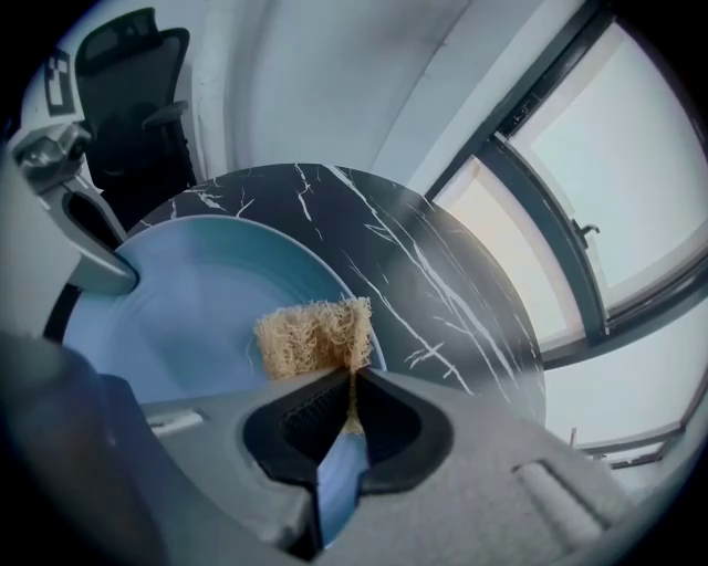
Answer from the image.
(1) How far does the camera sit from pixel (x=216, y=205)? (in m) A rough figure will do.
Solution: 0.15 m
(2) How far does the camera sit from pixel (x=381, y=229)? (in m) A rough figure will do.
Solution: 0.22 m
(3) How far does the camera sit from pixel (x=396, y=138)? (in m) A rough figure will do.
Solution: 0.27 m
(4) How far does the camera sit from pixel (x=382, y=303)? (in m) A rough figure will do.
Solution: 0.17 m
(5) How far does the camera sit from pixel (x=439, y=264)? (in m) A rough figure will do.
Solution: 0.24 m
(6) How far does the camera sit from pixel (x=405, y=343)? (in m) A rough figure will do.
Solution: 0.16 m
